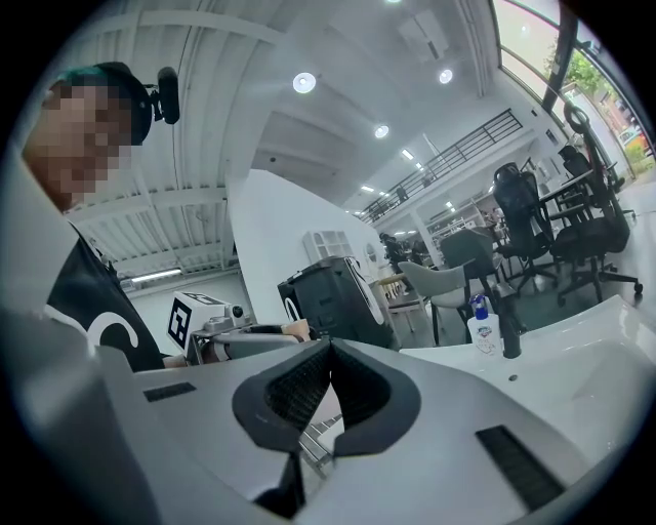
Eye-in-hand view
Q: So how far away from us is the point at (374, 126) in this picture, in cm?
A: It's 441.2 cm away.
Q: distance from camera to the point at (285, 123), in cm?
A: I'd estimate 362.4 cm.
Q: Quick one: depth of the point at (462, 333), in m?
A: 1.012 m from the camera.
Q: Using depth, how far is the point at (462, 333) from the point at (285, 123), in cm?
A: roughly 602.1 cm
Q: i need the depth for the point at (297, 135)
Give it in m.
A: Roughly 4.175 m.
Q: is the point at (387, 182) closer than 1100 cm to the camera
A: yes
